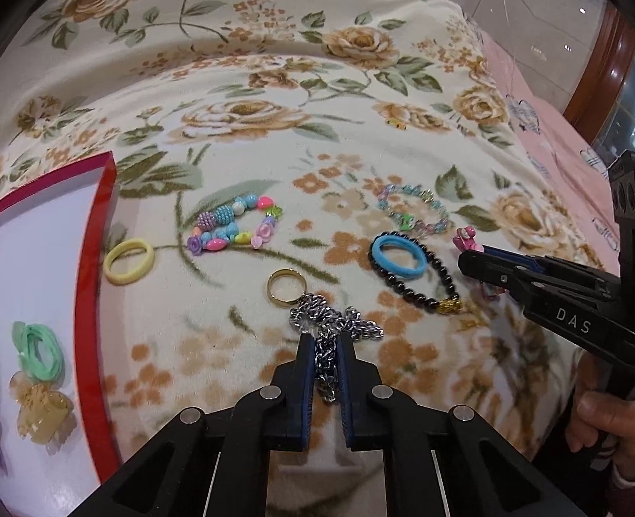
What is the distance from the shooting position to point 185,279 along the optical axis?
0.472ft

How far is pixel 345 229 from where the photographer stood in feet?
0.623

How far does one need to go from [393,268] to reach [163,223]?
0.165 m

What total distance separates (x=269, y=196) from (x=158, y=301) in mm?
113

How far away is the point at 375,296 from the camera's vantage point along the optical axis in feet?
0.510

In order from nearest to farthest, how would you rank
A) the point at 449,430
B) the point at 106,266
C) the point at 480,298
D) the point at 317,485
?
the point at 449,430 → the point at 317,485 → the point at 106,266 → the point at 480,298

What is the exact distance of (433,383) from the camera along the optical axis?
4.58 inches

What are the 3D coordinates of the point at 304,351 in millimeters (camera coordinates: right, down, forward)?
(-6, 38, 104)

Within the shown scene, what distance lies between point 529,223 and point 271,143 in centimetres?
31.7

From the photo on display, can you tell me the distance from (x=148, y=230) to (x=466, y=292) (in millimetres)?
235

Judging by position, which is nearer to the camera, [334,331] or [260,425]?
[260,425]

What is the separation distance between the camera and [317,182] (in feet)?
0.712

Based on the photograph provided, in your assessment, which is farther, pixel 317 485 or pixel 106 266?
pixel 106 266

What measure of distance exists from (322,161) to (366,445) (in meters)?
0.227

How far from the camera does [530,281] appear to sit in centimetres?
11.0

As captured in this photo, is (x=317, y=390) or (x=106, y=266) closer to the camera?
(x=317, y=390)

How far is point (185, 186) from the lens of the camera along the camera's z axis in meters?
0.196

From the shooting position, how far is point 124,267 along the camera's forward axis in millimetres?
139

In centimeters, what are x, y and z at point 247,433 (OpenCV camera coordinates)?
(-2.0, 4.7, 5.8)

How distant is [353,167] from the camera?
238 mm

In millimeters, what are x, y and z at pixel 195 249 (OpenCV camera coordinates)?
(-79, -6, 157)

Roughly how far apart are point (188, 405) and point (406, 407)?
0.099 meters

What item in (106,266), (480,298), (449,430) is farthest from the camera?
(480,298)
